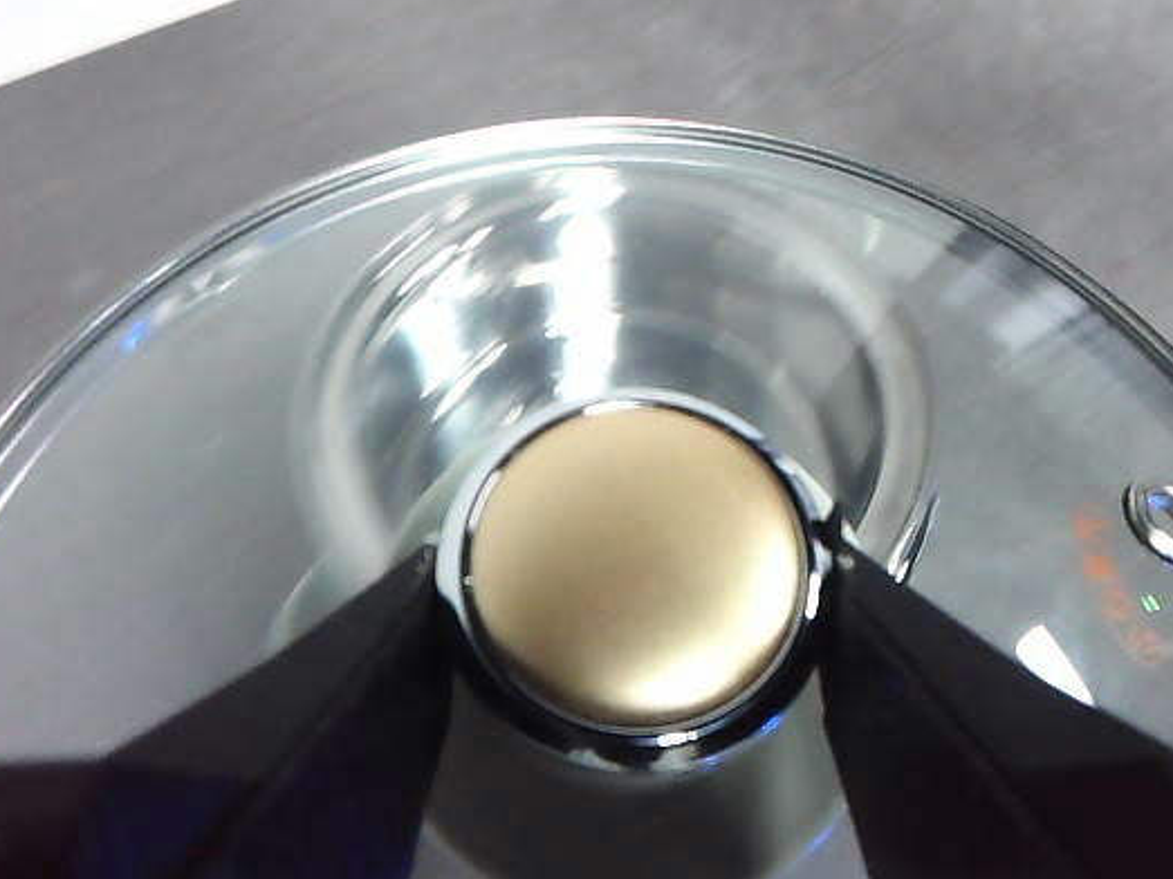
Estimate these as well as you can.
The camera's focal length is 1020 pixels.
The distance between the lens and the tan-topped knob is 10.7 centimetres.
The estimated width of the tan-topped knob is 3.5 centimetres.
Measured from the camera, the lid @ 119,498 is 19.4 centimetres away.
